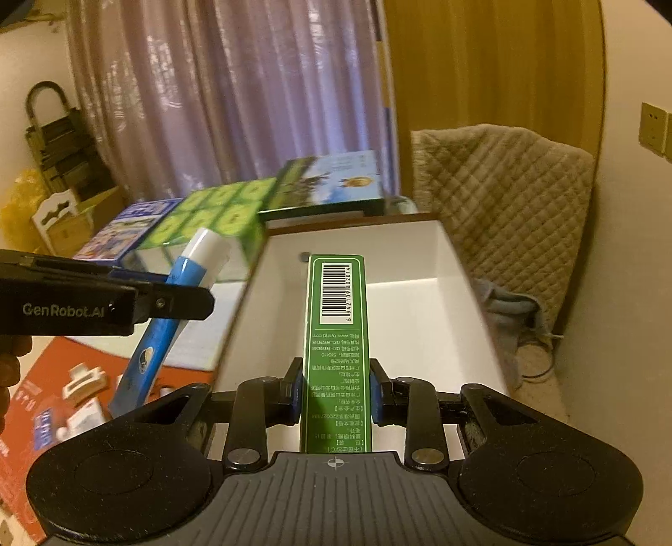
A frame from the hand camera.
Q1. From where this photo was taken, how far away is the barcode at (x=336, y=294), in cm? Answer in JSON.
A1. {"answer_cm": 13.9}

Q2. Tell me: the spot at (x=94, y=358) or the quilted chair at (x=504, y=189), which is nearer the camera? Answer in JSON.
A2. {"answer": "spot at (x=94, y=358)"}

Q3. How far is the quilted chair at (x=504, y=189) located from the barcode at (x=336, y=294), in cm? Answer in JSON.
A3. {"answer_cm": 57.7}

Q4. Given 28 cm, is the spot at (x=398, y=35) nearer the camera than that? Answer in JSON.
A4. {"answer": false}

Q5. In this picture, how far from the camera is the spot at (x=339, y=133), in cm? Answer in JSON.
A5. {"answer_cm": 131.9}

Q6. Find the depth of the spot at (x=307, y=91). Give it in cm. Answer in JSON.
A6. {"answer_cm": 121.8}

